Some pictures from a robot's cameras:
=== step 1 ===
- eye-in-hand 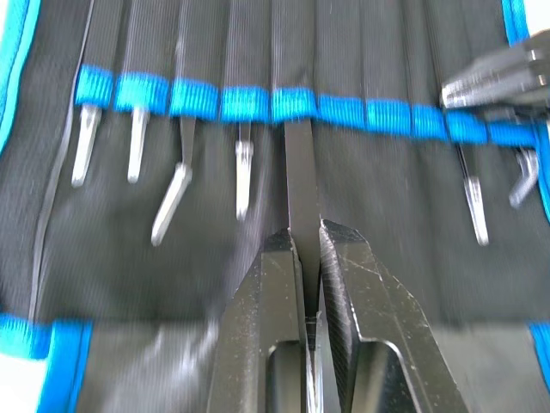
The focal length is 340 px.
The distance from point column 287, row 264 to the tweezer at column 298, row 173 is 3.3 centimetres.
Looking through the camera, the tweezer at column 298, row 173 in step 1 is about 9.8 centimetres away.
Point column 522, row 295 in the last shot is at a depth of 13.9 centimetres.
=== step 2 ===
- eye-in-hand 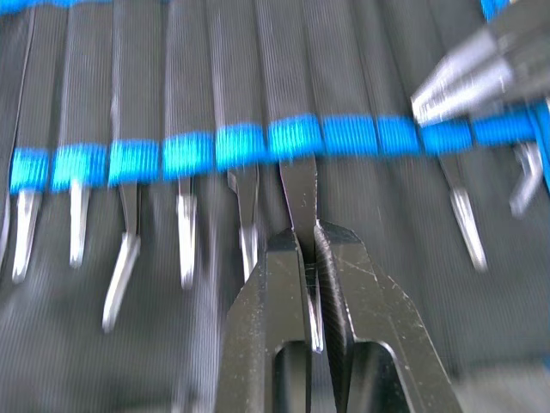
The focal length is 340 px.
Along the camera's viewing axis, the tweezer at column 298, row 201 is 10.8 centimetres out.
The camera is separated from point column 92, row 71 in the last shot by 12.7 centimetres.
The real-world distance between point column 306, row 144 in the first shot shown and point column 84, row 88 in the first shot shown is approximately 7.8 centimetres.
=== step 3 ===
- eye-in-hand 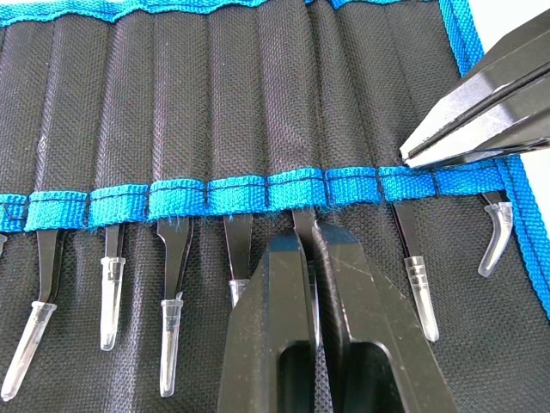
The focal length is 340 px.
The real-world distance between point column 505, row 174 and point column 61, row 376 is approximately 15.0 centimetres.
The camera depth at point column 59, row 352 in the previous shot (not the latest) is 10.0 centimetres.
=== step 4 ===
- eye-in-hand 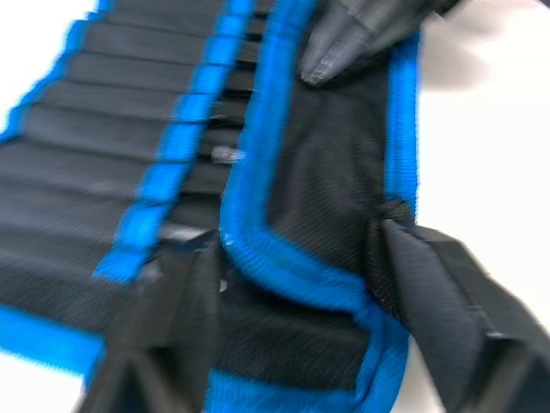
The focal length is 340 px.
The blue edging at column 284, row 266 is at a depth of 8.5 centimetres.
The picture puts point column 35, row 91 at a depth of 13.2 centimetres.
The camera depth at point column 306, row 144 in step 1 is 11.7 centimetres.
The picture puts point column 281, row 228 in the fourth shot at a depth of 9.0 centimetres.
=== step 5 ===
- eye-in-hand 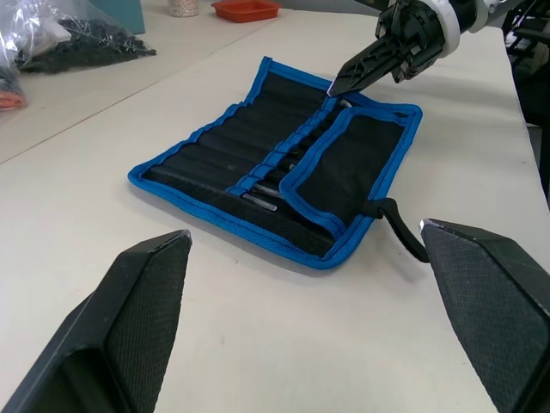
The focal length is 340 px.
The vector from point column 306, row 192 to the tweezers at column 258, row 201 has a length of 3.2 centimetres.
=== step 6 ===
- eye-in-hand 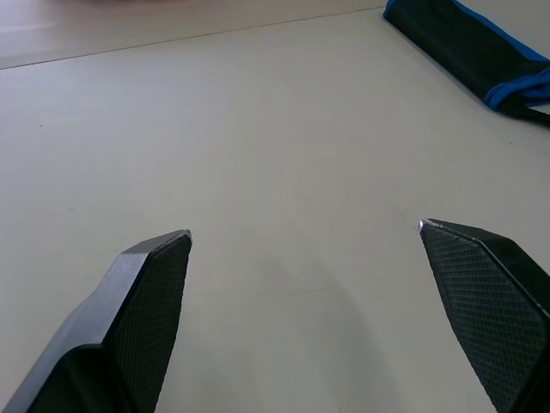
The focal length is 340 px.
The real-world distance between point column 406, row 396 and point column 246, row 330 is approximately 6.5 centimetres.
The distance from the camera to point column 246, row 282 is 14.9 centimetres.
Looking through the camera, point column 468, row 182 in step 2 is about 11.7 centimetres away.
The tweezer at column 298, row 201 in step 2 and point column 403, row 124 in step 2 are 4.8 centimetres apart.
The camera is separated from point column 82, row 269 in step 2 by 10.7 centimetres.
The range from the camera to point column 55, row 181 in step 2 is 11.4 centimetres.
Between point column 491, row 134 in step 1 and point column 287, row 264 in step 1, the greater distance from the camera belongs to point column 491, row 134 in step 1.
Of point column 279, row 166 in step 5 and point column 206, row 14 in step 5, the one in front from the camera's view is point column 279, row 166 in step 5.
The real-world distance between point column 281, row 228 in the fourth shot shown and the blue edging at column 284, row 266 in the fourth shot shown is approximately 1.0 centimetres.
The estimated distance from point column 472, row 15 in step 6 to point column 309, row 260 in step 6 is 31.3 centimetres.
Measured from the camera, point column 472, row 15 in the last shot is 32.1 centimetres away.
